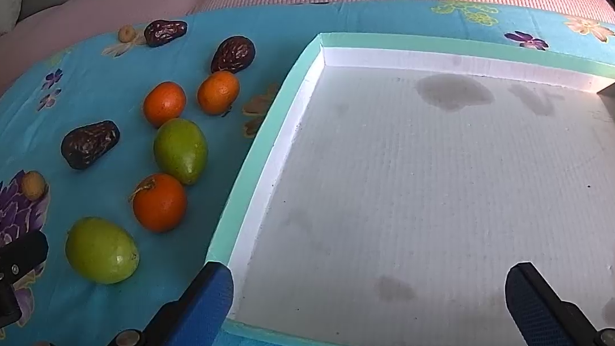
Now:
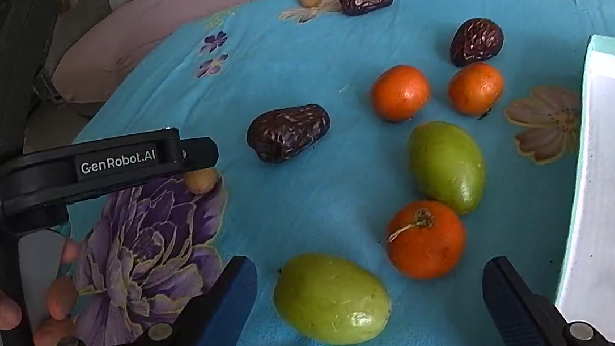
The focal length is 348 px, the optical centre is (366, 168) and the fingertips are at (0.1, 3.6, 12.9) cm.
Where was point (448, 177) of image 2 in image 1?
[171, 156]
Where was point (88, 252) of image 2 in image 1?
out of view
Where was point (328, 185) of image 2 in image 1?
[112, 179]
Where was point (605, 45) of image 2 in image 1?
[332, 40]
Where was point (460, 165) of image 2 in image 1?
[181, 146]
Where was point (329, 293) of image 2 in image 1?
[88, 239]
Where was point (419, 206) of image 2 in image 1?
[150, 177]
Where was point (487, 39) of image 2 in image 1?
[236, 52]
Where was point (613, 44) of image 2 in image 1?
[340, 38]
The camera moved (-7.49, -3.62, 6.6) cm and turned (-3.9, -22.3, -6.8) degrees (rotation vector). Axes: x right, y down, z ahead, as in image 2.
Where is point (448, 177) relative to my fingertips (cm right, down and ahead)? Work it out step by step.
Same point in image 1: (171, 156)
Lens distortion: too large to triangulate
Estimated depth ≈ 16.1 cm
Right of the camera = (x - centre x) × depth / focal length = (448 - 366) × 16.1 / 348 = 3.8 cm
Down from the camera = (y - centre y) × depth / focal length = (177 - 168) × 16.1 / 348 = 0.4 cm
Offset = (right, down, depth) - fingertips = (3.8, 0.4, 16.1) - (0.1, 3.6, 12.9) = (3.7, -3.2, 3.2) cm
If I closed now, would that point be between the fingertips? no
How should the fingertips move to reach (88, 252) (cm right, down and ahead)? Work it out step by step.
Same point in image 1: out of view, so can't triangulate
Estimated depth ≈ 21.5 cm
Right of the camera ≈ -23.2 cm
Down from the camera ≈ 7.0 cm
Offset = (right, down, depth) - fingertips = (-23.2, 7.0, 21.5) - (0.1, 3.6, 12.9) = (-23.3, 3.4, 8.6) cm
If I closed now, would that point be between the fingertips? no
